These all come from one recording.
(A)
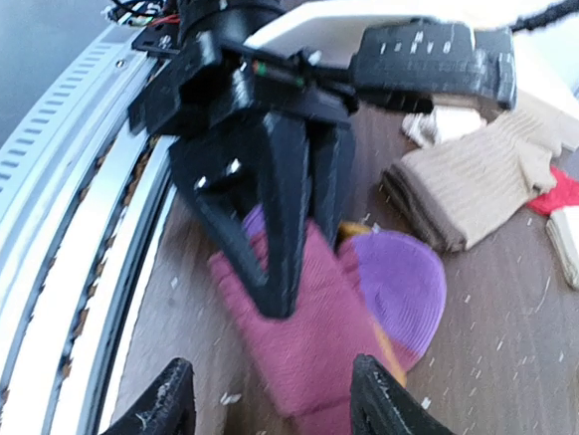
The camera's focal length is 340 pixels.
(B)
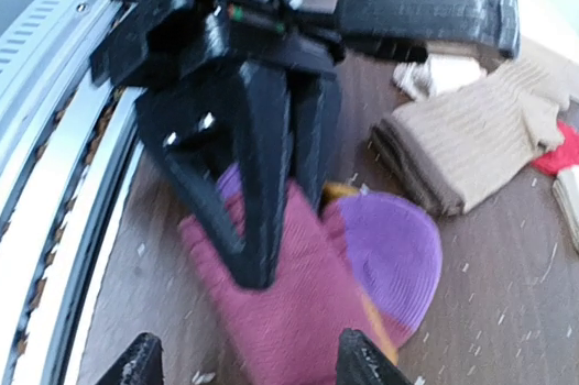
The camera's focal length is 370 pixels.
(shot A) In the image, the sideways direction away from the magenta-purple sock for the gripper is left.
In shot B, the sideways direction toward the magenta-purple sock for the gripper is right.
